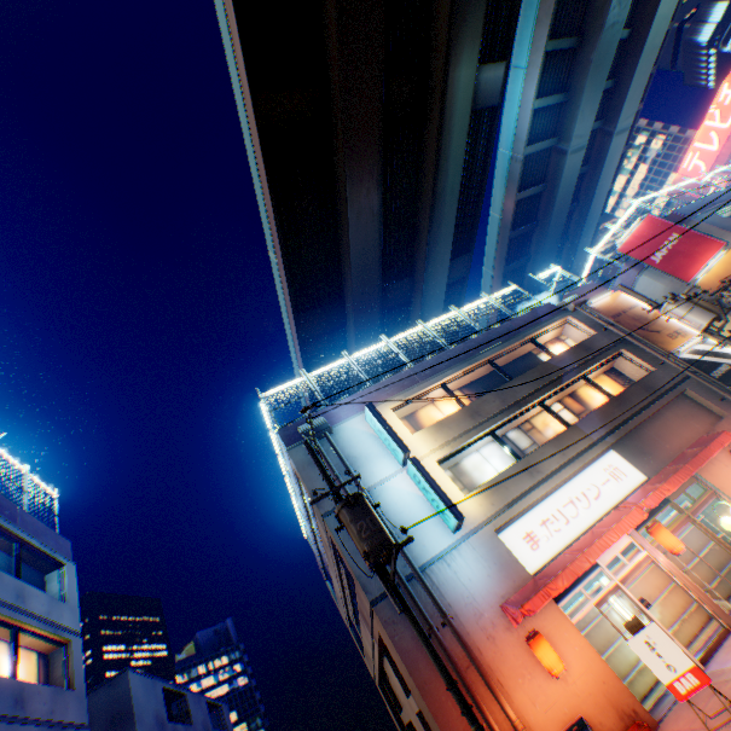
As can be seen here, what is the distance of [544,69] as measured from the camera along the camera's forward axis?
26.3 metres

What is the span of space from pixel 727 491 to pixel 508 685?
33.3 feet

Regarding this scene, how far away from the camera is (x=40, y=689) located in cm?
1158

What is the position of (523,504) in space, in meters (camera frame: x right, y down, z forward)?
(5.30, 4.65, 12.83)

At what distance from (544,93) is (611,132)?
8.63m

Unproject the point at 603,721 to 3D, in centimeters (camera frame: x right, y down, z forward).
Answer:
(563, 842, 902)

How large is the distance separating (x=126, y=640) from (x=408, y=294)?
73894mm

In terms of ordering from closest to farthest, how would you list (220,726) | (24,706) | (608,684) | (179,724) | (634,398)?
(608,684) < (24,706) < (634,398) < (179,724) < (220,726)

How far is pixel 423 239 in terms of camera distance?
2968cm

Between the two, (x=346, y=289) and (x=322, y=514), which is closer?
(x=322, y=514)

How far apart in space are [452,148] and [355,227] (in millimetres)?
8346

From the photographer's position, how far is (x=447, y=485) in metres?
13.4

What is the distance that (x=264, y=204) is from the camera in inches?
952

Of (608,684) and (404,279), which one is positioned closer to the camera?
(608,684)

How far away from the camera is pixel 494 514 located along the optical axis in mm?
12620

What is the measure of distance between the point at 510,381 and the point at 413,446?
5.55 m

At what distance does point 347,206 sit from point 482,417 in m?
15.8

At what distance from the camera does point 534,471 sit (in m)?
13.7

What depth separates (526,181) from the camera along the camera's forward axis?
104 feet

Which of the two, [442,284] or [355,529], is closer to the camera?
[355,529]

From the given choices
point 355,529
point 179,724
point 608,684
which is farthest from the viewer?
point 179,724

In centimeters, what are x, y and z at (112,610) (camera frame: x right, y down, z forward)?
(-4344, 4226, 6726)

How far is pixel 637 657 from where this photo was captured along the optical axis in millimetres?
11334
